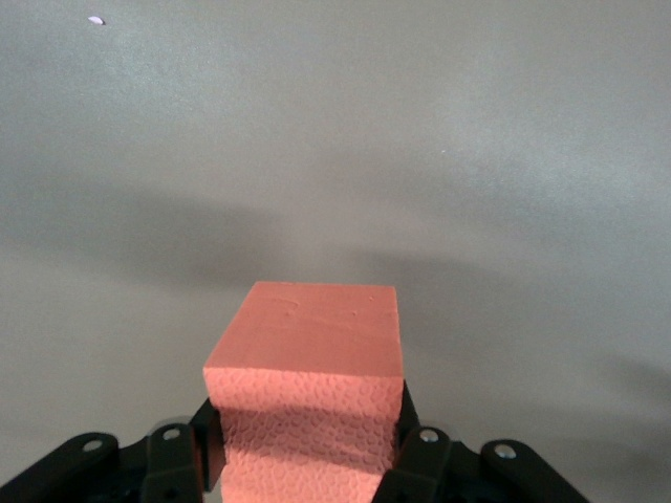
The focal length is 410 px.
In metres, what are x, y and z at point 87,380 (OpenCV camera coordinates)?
(-0.203, 0.101, 0.326)

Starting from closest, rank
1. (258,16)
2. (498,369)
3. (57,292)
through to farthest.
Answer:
(258,16) < (57,292) < (498,369)

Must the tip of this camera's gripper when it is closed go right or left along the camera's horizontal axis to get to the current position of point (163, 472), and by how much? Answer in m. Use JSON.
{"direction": "left", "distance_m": 0.029}

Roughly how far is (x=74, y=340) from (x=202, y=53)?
0.235m

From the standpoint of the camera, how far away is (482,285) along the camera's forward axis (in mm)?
312

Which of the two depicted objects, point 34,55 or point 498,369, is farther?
point 498,369

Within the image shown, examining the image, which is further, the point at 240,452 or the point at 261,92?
the point at 261,92

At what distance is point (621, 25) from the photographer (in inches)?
10.22

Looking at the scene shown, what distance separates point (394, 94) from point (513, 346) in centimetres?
21.8

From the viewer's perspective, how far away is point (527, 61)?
0.264 meters

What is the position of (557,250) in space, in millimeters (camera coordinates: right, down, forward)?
(165, -4, 306)

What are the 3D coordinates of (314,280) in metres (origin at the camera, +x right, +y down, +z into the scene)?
(-0.019, 0.018, 0.306)

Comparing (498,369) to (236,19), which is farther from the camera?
(498,369)

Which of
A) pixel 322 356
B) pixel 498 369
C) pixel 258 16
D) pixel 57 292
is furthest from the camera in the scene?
pixel 498 369

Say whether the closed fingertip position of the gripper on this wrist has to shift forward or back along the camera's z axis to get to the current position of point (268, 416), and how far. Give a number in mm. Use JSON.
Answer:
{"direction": "back", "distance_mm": 34}

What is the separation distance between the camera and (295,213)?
11.41 inches

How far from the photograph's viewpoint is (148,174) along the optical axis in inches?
10.95

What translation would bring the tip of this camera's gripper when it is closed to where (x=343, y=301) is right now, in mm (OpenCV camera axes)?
(12, -44, 0)

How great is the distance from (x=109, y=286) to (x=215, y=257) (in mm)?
84

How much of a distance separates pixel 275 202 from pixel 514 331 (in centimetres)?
21.4

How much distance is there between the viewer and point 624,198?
295 millimetres

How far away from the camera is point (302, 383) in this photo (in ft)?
0.410

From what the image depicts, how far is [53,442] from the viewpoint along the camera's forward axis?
343mm

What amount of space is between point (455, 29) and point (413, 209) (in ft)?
0.386

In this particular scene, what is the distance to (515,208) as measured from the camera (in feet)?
0.966

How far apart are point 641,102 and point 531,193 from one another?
0.301 feet

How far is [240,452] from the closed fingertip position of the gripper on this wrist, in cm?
3.7
